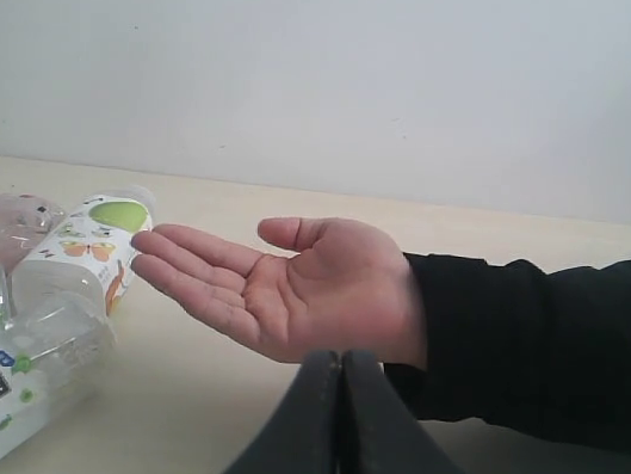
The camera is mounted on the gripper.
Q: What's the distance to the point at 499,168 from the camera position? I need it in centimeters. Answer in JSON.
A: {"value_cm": 68.6}
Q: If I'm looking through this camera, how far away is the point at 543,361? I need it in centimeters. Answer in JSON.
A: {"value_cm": 26.5}
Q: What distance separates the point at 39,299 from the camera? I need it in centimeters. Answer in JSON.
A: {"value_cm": 38.7}
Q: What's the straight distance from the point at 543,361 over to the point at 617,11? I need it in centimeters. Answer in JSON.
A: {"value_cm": 47.5}
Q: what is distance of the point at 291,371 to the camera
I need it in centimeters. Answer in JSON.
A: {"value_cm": 42.6}
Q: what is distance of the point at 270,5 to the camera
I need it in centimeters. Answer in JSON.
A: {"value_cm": 60.6}
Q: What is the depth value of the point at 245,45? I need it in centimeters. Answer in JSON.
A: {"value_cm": 62.9}
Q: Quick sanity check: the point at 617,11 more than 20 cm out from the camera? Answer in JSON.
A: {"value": true}
